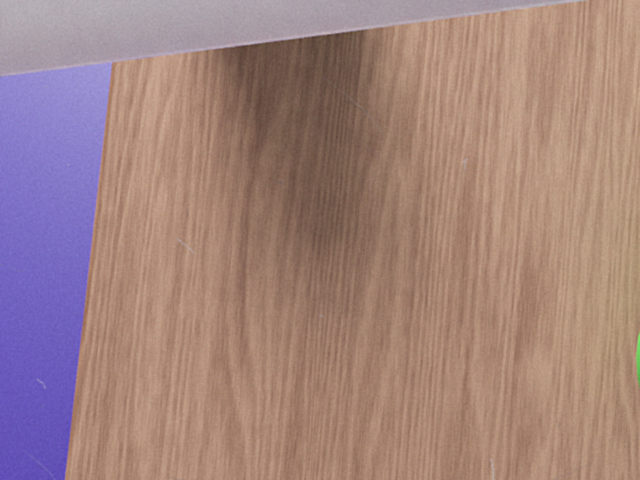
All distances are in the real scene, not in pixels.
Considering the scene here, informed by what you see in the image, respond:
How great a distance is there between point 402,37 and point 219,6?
0.674m

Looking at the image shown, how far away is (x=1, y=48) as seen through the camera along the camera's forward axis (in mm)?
445

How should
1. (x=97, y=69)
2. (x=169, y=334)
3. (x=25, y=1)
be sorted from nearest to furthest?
(x=25, y=1) < (x=169, y=334) < (x=97, y=69)

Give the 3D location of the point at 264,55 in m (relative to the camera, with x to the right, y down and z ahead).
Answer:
(-0.025, -0.082, 1.107)

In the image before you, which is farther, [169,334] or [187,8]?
[169,334]

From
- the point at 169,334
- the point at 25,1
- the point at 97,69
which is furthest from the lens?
the point at 97,69

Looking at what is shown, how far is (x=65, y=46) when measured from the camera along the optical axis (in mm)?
446

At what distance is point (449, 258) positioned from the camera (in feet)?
3.564

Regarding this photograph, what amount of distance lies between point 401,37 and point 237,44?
0.653 metres

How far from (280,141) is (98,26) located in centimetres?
65.8

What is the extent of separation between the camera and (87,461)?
42.00 inches

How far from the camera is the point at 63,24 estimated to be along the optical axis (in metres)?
0.439

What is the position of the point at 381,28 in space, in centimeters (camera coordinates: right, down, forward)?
(2.7, -9.4, 111.0)

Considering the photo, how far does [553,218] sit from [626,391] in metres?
0.082

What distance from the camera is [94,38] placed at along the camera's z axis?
0.445 m

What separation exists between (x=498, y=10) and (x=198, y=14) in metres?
0.057

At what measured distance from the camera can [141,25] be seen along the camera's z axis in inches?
17.40

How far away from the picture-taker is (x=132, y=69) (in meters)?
1.106

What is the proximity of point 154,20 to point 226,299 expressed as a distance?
645 millimetres

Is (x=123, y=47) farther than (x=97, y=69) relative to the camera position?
No

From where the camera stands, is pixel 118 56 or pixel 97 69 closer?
pixel 118 56

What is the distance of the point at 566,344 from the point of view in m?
1.078

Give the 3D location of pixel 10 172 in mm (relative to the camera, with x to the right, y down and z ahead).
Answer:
(-216, -47, 1746)
